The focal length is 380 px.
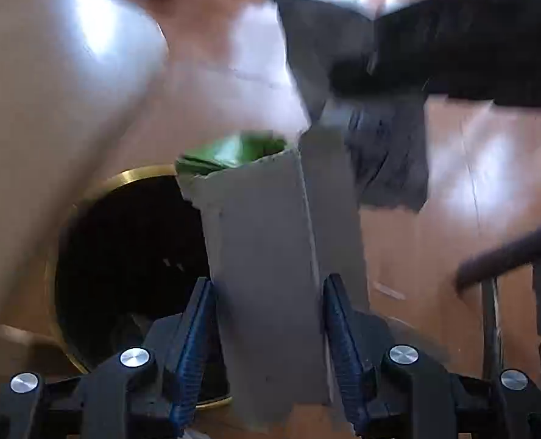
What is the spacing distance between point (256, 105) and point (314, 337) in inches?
32.32

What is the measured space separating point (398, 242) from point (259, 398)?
0.649m

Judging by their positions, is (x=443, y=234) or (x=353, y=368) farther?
(x=443, y=234)

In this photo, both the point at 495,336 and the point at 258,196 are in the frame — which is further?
the point at 495,336

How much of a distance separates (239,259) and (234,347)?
3.2 centimetres

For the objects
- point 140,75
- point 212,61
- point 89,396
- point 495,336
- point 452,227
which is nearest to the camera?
point 89,396

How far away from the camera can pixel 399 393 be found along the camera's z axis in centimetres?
7.0

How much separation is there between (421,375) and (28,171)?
0.152 metres

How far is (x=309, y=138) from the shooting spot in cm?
12.7

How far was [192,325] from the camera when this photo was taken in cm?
9.3

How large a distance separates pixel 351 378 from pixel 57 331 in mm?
261

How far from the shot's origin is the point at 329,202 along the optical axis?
0.419ft

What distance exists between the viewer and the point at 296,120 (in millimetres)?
875

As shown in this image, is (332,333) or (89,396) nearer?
(89,396)

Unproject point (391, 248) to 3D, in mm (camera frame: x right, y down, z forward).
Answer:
(237, 58, 706)

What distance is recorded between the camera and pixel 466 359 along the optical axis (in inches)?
23.15

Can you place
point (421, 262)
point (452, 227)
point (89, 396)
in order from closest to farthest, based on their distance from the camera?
1. point (89, 396)
2. point (421, 262)
3. point (452, 227)

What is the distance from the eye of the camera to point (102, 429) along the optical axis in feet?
0.178

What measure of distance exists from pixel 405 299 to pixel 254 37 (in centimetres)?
89.7

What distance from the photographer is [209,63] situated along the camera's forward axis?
0.951 metres

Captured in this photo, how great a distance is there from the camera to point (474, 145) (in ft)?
3.281

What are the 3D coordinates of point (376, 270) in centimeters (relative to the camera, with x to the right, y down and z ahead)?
(19.5, 9.6, 66.8)

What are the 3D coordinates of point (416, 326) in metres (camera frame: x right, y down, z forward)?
(0.260, 0.193, 0.614)
